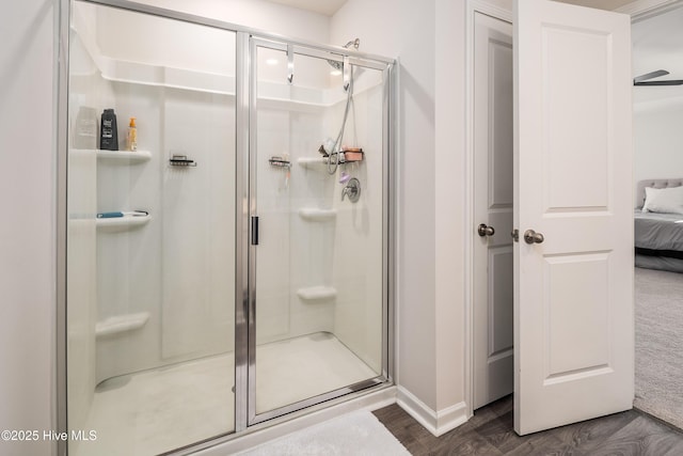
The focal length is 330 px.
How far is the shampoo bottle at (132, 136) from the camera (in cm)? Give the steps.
Endpoints: (132, 117), (132, 151)
True size ≈ 19.1 cm
Size in pixels = 151 − 117 = 34 px
Depth = focal length × true size ÷ size in pixels = 330 × 19.1 ÷ 34 = 185.4 cm
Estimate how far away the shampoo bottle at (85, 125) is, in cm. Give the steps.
Endpoints: (86, 106), (84, 149)
True size ≈ 19.6 cm
Size in pixels = √((86 − 84)² + (149 − 106)²) = 43 px
Depth = focal length × true size ÷ size in pixels = 330 × 19.6 ÷ 43 = 150.4 cm
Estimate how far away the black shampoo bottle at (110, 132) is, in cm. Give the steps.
Endpoints: (109, 108), (109, 150)
True size ≈ 22.7 cm
Size in pixels = 150 − 108 = 42 px
Depth = focal length × true size ÷ size in pixels = 330 × 22.7 ÷ 42 = 178.4 cm
